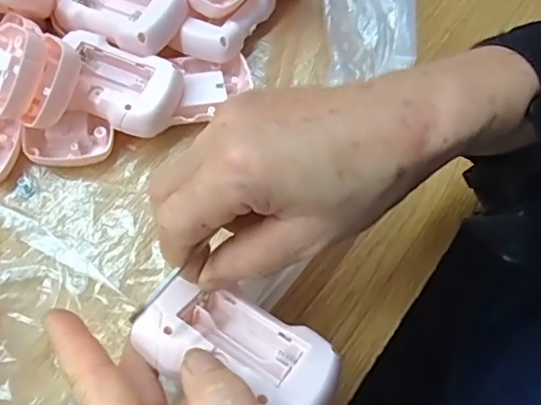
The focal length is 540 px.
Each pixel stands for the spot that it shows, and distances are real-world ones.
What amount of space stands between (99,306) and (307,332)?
123 mm

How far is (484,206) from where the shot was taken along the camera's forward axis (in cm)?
28.3

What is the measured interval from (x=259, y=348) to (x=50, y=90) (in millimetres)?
187

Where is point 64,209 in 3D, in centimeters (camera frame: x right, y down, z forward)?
(-12.5, 0.4, 32.1)

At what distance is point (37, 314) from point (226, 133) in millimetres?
163

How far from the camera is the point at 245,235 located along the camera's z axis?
0.225 m

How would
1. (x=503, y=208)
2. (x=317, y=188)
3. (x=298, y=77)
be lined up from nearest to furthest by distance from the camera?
(x=317, y=188), (x=503, y=208), (x=298, y=77)

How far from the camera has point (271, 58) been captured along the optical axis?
387 mm

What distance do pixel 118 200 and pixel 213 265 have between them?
4.70 inches

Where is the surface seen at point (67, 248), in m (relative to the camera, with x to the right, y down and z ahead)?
(-0.118, 0.027, 0.310)

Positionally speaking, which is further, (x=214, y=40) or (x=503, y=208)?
(x=214, y=40)

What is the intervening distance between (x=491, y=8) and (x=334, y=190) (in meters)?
0.318

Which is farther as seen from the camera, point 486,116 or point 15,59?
point 15,59

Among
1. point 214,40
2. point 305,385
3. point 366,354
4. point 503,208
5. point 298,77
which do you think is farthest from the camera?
point 298,77

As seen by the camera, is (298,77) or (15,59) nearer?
(15,59)

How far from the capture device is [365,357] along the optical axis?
0.307 m

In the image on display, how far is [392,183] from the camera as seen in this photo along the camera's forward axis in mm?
208

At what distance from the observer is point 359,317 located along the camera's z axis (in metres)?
0.316

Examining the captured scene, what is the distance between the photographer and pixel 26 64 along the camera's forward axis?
0.290 metres

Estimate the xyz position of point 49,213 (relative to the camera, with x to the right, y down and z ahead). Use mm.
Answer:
(-133, 7, 319)

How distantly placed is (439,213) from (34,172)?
251mm

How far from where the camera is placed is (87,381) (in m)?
0.201

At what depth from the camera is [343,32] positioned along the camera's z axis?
0.365 metres
